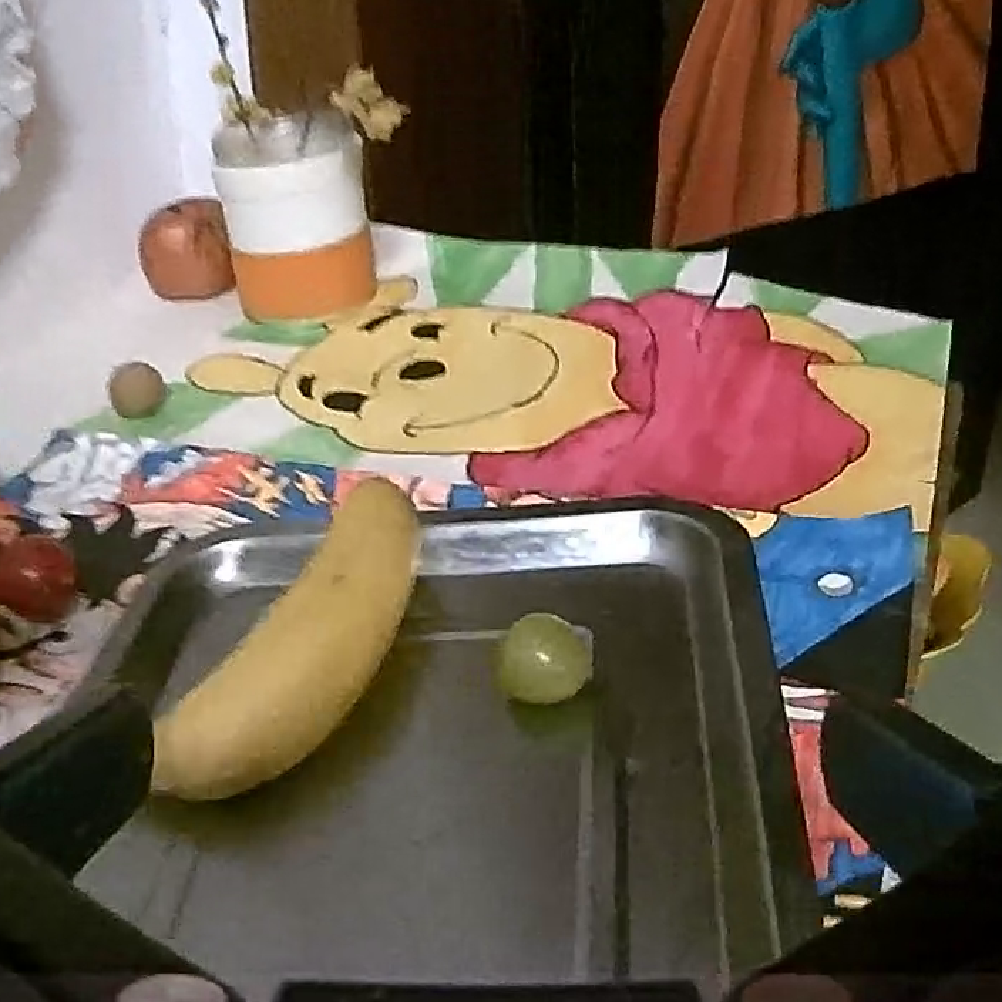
- Which object is larger in real-world size, the green grape or the banana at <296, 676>?
= banana
- I need the banana at the green grape. Do I move it left or right in the picture?
= right
- Which way across the photo must the metal tray at <619, 830> be dragged so that it reaches the banana? Answer right or left.
= left
- Picture-wise, does getting the banana to the metal tray at <619, 830> require moving it down or up?
= down
- For moving the green grape to the metal tray at <619, 830>, state the direction in the image: up or down.
= down
